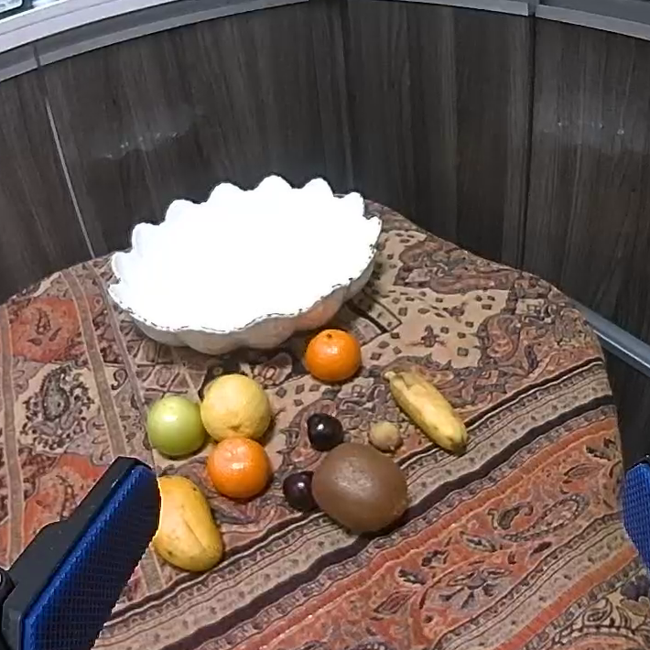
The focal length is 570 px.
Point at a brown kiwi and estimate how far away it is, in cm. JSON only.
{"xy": [359, 485], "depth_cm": 34.5}
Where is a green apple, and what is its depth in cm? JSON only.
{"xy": [176, 427], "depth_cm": 40.6}
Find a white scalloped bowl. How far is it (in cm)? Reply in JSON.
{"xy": [256, 265], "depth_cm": 62.9}
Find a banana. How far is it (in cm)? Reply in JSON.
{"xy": [429, 410], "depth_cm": 42.2}
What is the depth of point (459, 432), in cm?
40.4
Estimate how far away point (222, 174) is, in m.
0.806
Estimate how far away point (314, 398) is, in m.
0.471
